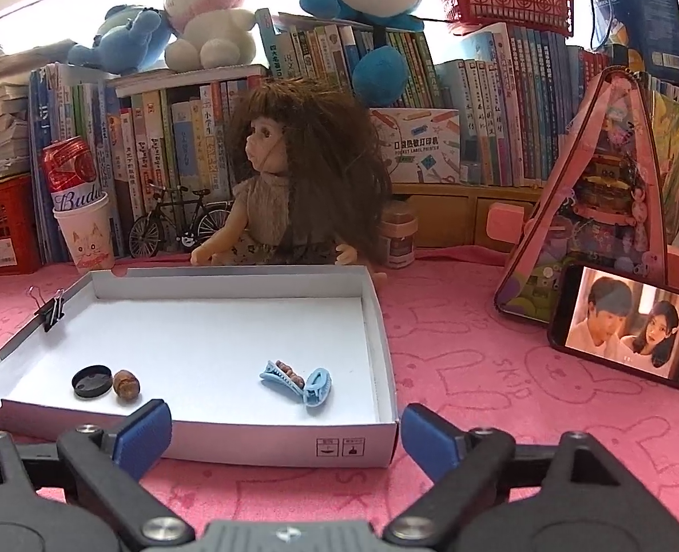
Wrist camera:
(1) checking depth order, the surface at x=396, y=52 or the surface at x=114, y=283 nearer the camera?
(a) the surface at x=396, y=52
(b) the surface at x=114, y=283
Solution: (b) the surface at x=114, y=283
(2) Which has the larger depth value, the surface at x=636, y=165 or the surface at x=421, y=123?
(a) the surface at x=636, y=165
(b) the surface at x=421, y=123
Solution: (b) the surface at x=421, y=123
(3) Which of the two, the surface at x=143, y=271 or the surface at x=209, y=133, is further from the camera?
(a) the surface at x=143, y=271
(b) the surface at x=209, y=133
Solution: (b) the surface at x=209, y=133
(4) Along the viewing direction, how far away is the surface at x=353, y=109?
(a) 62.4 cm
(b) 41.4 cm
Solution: (b) 41.4 cm
